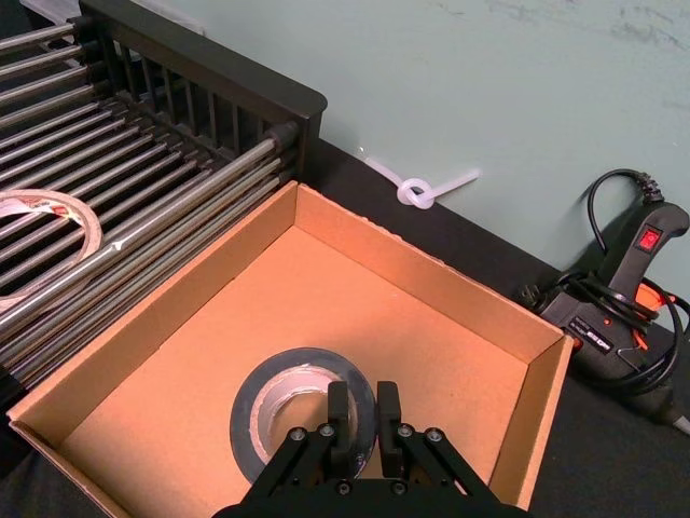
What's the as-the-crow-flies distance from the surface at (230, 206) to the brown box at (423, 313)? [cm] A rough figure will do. About 14 cm apart.
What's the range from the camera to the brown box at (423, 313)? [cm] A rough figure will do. I'd estimate 28 cm.
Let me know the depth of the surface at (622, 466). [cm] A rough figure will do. It's roughly 23 cm from the lens.
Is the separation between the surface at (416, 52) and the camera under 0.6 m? yes
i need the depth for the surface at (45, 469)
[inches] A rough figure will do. Approximately 8 in.
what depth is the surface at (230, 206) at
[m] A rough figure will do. Depth: 0.25 m.
